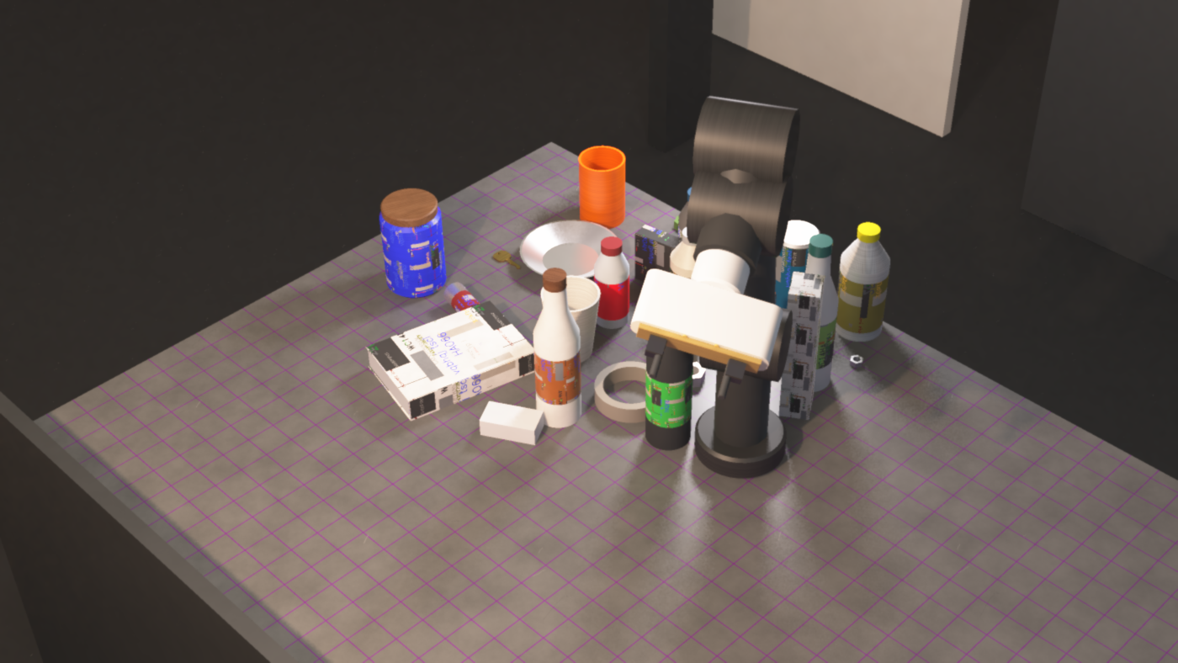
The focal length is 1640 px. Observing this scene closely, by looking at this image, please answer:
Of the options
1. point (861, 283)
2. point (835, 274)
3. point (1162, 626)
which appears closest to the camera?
point (1162, 626)

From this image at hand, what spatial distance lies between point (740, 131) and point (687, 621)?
0.580m

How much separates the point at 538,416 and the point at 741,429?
27.3 cm

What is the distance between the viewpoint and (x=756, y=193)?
1.729 m

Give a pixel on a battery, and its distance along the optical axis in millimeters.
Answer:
(459,297), 2340 millimeters

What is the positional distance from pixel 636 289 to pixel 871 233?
0.371 m

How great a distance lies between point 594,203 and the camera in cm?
249.0

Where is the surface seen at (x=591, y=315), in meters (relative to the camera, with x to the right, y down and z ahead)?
(0.003, -0.021, 2.220)

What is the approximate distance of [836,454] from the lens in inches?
83.54

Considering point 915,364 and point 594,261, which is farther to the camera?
point 594,261

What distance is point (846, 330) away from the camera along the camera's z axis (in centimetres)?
229.6

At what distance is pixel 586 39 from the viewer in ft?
14.196

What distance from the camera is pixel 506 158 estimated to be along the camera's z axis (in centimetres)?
388.7

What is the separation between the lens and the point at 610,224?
251.5 cm

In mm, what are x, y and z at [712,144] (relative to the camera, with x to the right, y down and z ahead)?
(130, -198, 1730)

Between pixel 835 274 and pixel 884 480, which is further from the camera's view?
pixel 835 274

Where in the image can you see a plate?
(565, 246)

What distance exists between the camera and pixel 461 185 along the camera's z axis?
149.62 inches

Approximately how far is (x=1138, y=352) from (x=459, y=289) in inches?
63.22
